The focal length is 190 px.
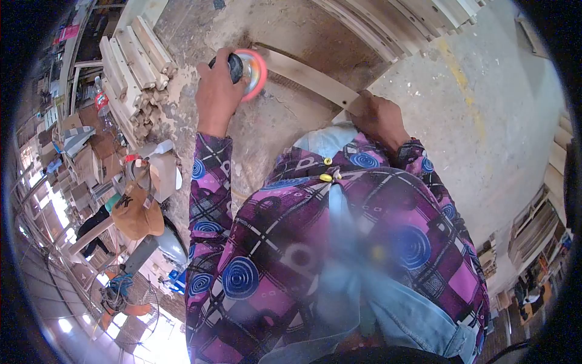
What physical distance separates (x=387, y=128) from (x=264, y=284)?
297 mm

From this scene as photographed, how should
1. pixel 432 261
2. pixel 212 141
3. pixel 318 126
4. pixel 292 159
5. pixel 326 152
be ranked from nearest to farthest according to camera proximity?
pixel 432 261
pixel 212 141
pixel 326 152
pixel 292 159
pixel 318 126

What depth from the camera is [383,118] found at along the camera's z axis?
0.28 m

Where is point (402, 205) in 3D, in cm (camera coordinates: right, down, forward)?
(9.7, 1.8, 14.9)

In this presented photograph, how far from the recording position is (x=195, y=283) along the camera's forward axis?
0.20 m

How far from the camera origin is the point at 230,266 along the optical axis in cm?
16.0

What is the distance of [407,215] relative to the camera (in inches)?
5.61

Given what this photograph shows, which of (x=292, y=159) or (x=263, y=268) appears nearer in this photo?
(x=263, y=268)

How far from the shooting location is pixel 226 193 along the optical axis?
0.977 feet

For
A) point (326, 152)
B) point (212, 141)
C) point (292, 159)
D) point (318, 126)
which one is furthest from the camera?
point (318, 126)

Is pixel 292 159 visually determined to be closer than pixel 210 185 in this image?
No

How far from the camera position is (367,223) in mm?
146

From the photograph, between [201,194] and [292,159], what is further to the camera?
[292,159]

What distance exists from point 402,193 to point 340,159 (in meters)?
0.14

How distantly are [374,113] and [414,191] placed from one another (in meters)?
0.19

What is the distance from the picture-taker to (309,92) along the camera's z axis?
1.136 feet

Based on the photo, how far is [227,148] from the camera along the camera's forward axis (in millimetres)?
282

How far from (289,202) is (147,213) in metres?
0.64

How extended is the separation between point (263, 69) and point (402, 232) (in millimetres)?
359

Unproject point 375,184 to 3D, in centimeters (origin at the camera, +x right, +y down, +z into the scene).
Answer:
(7.7, -0.1, 16.7)

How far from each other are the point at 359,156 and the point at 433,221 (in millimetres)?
169

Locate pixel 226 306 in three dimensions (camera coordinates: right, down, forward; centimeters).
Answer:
(-6.2, 11.0, 13.5)

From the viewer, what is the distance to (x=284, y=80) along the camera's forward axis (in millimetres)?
347
